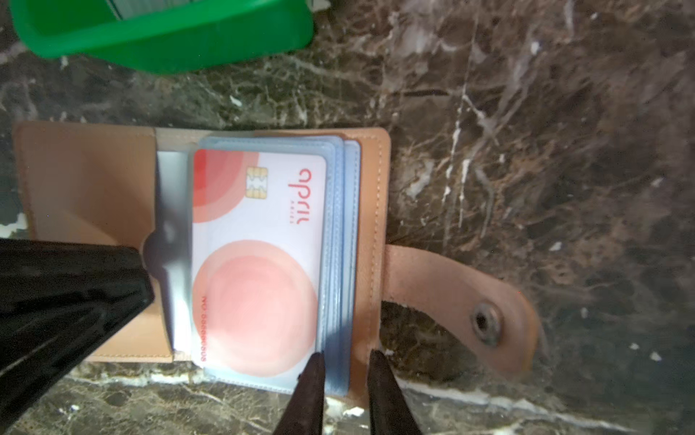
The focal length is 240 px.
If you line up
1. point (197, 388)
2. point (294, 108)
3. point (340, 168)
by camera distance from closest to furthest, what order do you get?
point (340, 168)
point (294, 108)
point (197, 388)

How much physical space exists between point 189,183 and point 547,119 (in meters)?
0.14

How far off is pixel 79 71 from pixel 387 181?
0.16m

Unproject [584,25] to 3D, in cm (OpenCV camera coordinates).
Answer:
(8.5, -6.5, 8.6)

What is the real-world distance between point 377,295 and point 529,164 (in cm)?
7.5

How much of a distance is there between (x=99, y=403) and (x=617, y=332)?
0.26 metres

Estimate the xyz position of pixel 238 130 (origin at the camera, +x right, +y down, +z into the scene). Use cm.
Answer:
(-4.8, -3.9, 11.1)

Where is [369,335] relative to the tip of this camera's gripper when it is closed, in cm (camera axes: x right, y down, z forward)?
(0.9, -1.2, -0.5)

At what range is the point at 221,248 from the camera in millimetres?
89

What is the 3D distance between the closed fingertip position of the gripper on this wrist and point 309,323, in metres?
0.02

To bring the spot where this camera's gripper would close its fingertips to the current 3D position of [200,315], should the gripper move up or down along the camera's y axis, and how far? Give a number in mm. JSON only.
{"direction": "up", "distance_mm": 18}

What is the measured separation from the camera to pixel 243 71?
107mm

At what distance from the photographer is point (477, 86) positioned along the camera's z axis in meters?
0.09

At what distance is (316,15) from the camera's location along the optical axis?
0.327 ft

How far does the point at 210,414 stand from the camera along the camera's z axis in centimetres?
13.0

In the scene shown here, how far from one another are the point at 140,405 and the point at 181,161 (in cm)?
13.4

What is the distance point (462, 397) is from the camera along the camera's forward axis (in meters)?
0.11

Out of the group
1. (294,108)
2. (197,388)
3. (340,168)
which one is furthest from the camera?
(197,388)

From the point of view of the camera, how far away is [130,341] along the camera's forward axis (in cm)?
10.9

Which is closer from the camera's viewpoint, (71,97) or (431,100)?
(431,100)

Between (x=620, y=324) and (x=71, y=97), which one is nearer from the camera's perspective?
(x=620, y=324)

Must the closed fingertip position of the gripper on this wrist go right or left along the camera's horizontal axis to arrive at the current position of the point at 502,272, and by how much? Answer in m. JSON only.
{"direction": "right", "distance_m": 0.064}

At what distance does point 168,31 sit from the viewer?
72 millimetres

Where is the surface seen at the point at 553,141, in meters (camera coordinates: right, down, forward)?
(0.079, -0.029, 0.091)

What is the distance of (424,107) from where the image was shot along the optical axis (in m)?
0.10

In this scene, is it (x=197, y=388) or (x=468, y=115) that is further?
(x=197, y=388)

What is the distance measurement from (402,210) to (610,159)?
0.08 metres
